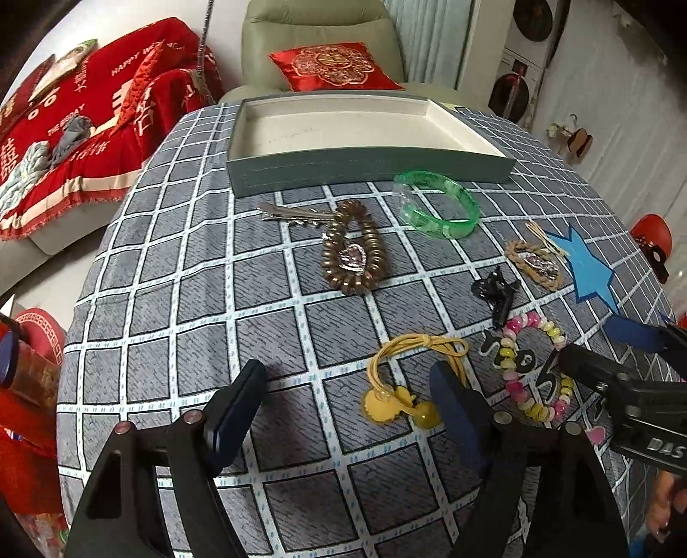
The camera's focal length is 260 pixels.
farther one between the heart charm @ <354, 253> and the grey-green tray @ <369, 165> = the grey-green tray
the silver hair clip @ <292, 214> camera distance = 0.180 metres
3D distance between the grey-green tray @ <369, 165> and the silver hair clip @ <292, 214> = 0.077 metres
